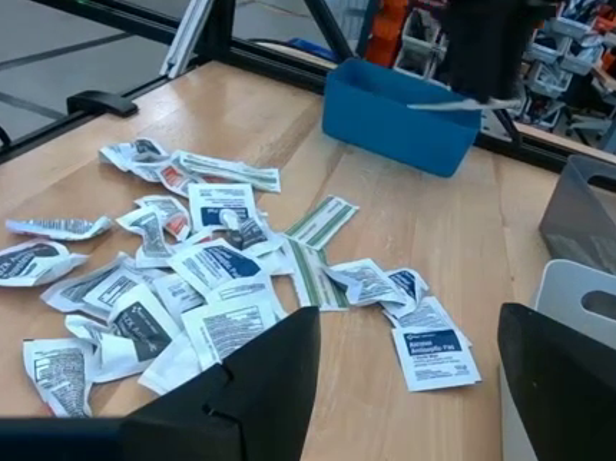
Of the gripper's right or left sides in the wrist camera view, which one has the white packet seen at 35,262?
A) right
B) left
B) left
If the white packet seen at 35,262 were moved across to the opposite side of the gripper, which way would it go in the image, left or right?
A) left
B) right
B) right
